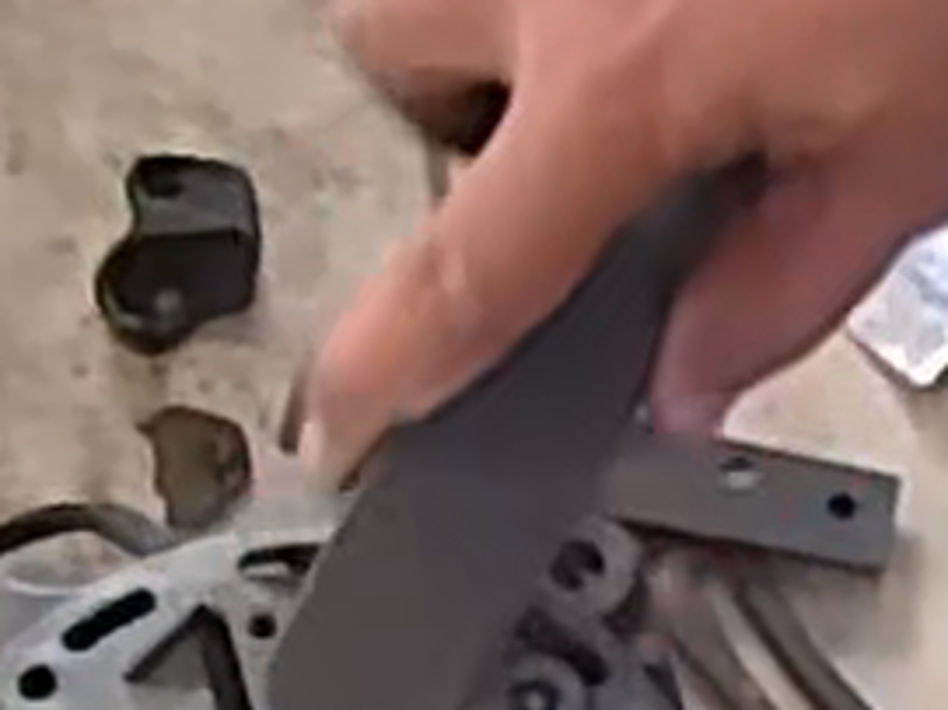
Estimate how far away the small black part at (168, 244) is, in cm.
73.5
